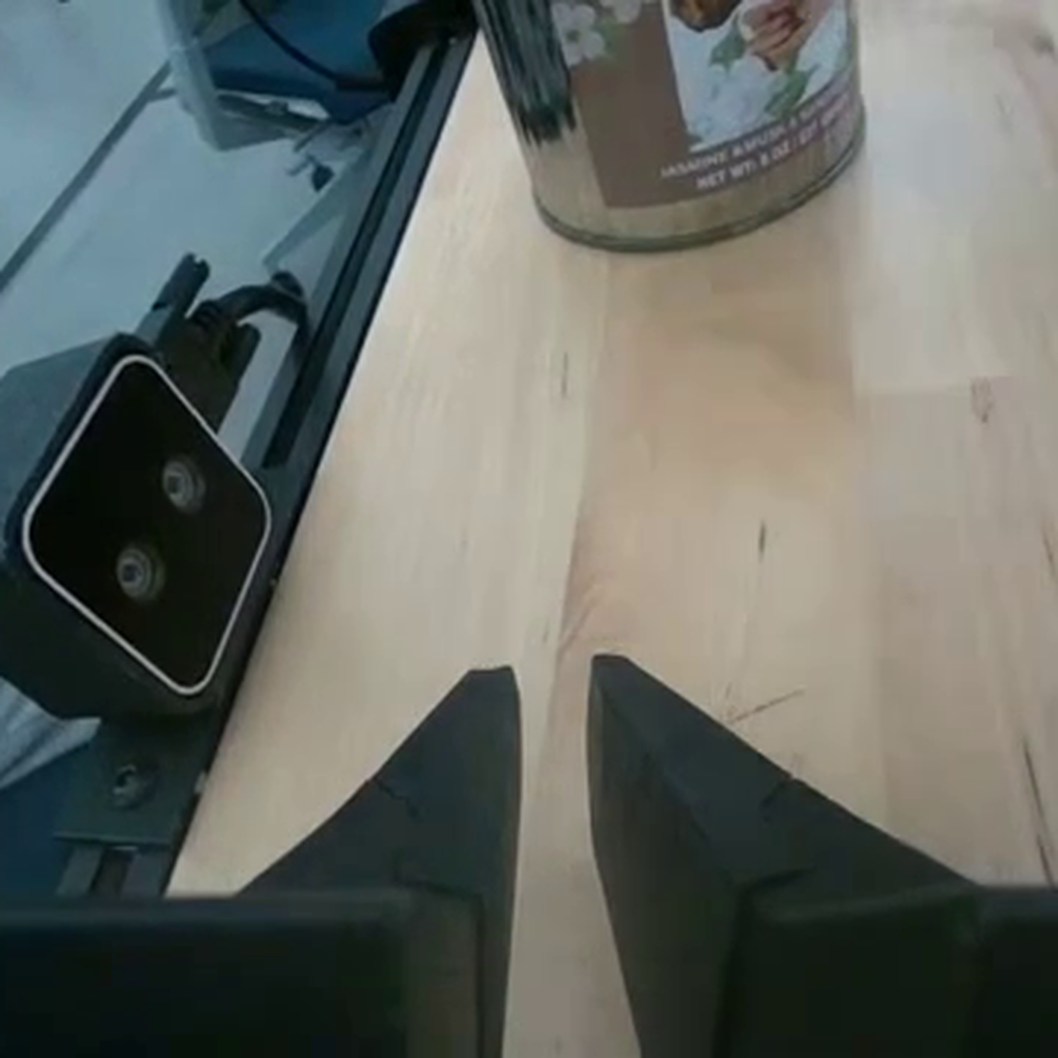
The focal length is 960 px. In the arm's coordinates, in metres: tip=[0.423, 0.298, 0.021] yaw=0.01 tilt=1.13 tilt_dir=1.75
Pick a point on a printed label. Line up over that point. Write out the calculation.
Printed label: at (715, 77)
Where the gripper would land: (620, 816)
Error right in the image ≈ 0.041 m
Error up in the image ≈ 0.126 m
Image right, in the arm's axes = (cos(yaw), sin(yaw)) = (cos(0.01), sin(0.01)) = (1.000, 0.010)
Image up, in the arm's axes = (-sin(yaw), cos(yaw)) = (-0.010, 1.000)
Move = error right · image right + error up · image up = 0.041 · (1.000, 0.010) + 0.126 · (-0.010, 1.000) = (0.040, 0.126) m
Goal = tip + move = (0.423, 0.298) + (0.040, 0.126) = (0.463, 0.424) m
Distance to move = √(0.040² + 0.126²) = 0.132 m
Lined up already (within 0.02 m)? 0.132 ≥ 0.02, so no
